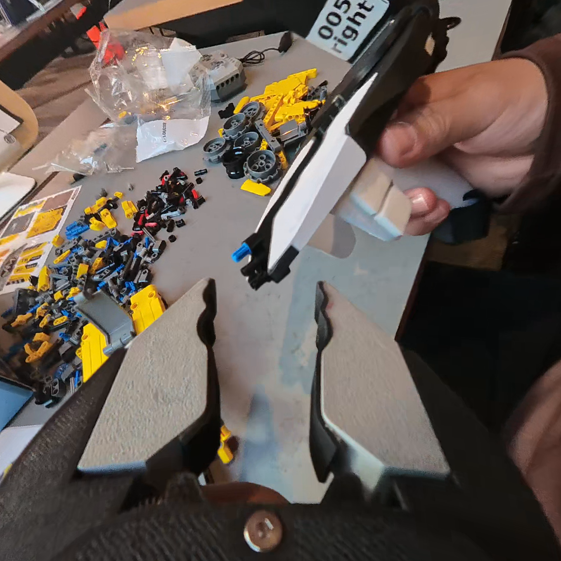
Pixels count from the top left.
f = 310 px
[request] What's the depth to the spot at x=149, y=40?
1. 23.2 cm
2. 11.4 cm
3. 47.0 cm
[reply] 3
[request] For this image, is the camera closer to the spot at x=4, y=328 or not, when compared with the spot at x=497, y=246?
1. No
2. Yes
[reply] 2
[request] How far away from the viewer does the spot at x=411, y=328 sit?
1. 21.6 cm
2. 31.1 cm
[reply] 2
